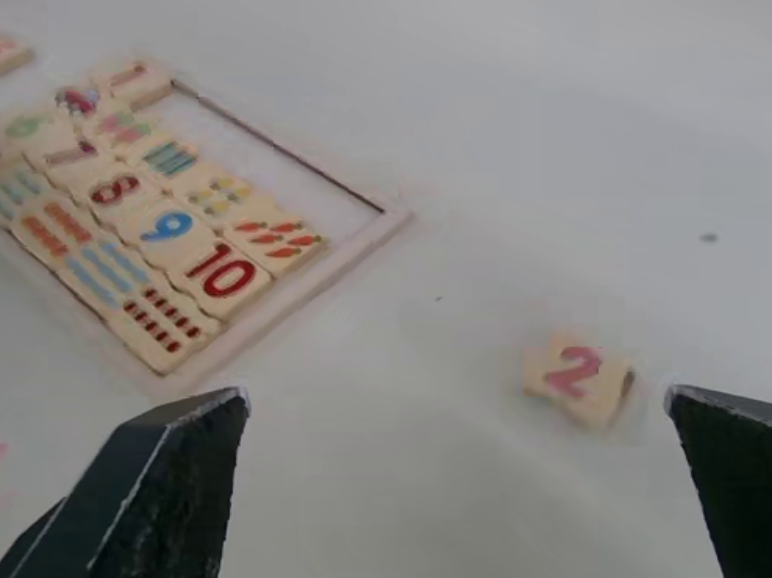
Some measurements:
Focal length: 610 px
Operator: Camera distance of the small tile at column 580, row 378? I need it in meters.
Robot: Approx. 0.206 m.
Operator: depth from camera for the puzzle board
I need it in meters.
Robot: Approx. 0.247 m.
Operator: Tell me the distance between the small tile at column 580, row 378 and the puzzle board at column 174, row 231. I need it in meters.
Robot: Approx. 0.168 m.
